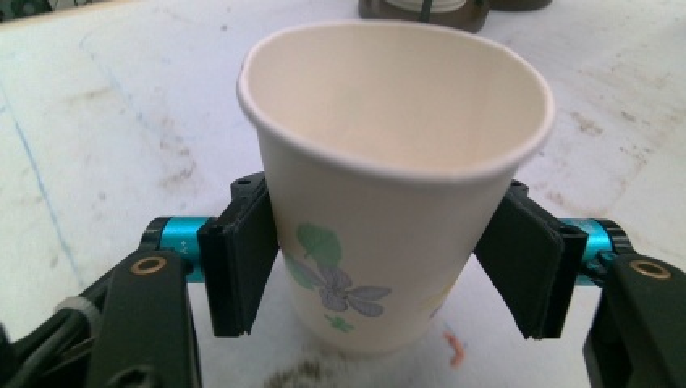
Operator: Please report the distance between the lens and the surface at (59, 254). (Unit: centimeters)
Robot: 13.4cm.
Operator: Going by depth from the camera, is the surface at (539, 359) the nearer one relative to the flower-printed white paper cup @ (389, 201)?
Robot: Nope.
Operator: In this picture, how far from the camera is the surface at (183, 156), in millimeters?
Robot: 173mm.
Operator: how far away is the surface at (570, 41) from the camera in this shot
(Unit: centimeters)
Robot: 27.6cm.
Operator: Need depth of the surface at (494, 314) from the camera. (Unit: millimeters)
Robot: 123mm.
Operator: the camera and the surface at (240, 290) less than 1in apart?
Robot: Nope.
